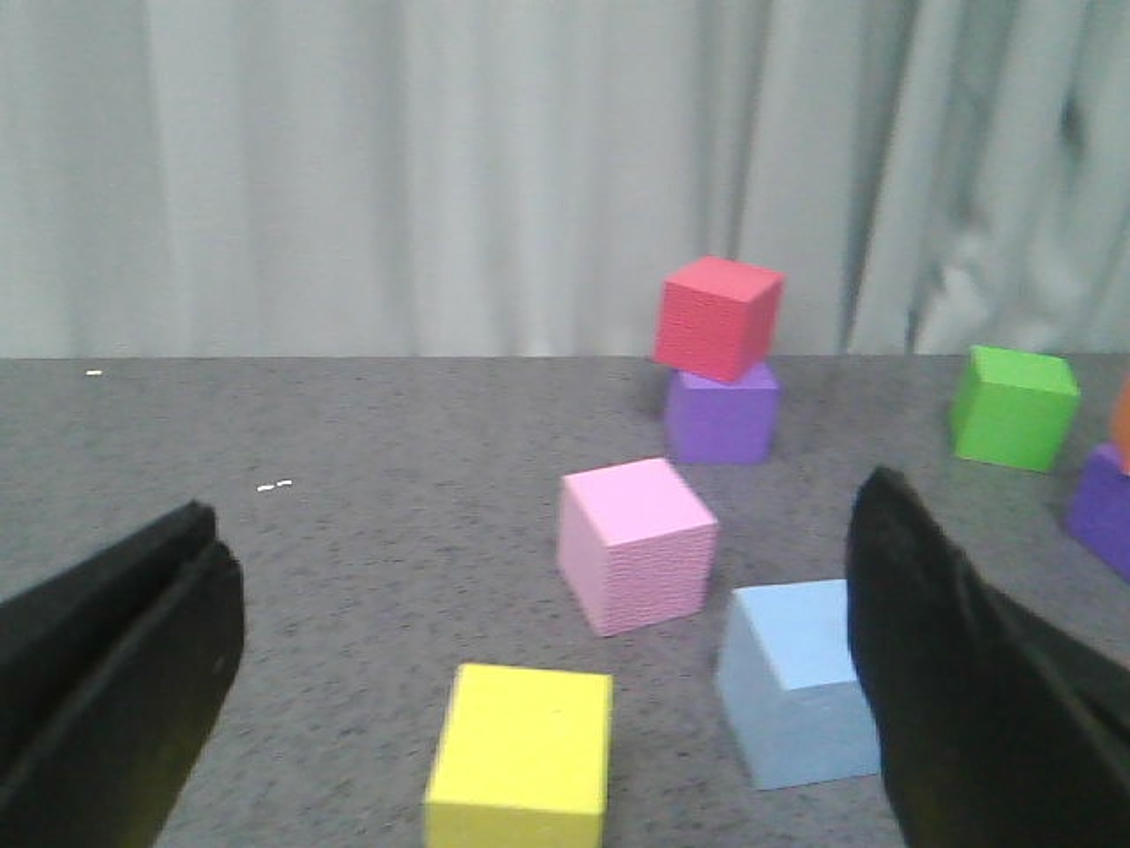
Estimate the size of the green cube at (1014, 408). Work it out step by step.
True span ≈ 8.1 cm
Edge pixels: (1005, 465), (1024, 352)
Span in pixels = √((1024 - 1005)² + (465 - 352)²) = 115 px
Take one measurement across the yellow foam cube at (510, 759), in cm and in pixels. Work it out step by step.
True span ≈ 6.0 cm
Edge pixels: (436, 754), (607, 766)
Span in pixels = √((607 - 436)² + (766 - 754)²) = 171 px
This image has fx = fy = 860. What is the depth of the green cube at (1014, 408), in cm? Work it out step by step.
Distance from the camera = focal length · true span / span in pixels = 860 · 8.1 / 115 = 60.6 cm
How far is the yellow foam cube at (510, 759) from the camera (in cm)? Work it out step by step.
Distance from the camera = focal length · true span / span in pixels = 860 · 6.0 / 171 = 30.2 cm
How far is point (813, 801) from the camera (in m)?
0.367
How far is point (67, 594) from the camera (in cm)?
7.1
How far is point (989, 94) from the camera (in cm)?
66.9
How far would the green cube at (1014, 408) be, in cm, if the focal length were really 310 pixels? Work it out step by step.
Distance from the camera = focal length · true span / span in pixels = 310 · 8.1 / 115 = 21.8 cm
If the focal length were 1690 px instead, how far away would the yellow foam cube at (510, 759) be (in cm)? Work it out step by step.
Distance from the camera = focal length · true span / span in pixels = 1690 · 6.0 / 171 = 59.3 cm
